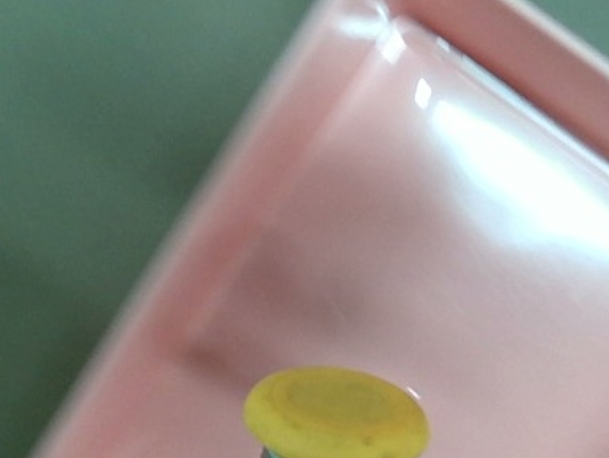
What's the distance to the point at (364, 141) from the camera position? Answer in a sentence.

The point at (364, 141) appears at a camera distance of 32.7 cm.

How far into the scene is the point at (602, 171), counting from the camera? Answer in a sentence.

Relative to the camera, the point at (602, 171) sits at a depth of 31.0 cm.

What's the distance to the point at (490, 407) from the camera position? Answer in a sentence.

Relative to the camera, the point at (490, 407) sits at a depth of 33.4 cm.

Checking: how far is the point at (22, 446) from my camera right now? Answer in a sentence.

The image puts the point at (22, 446) at a depth of 38.1 cm.

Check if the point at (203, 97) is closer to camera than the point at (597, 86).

no

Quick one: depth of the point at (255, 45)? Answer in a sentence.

The point at (255, 45) appears at a camera distance of 33.2 cm.

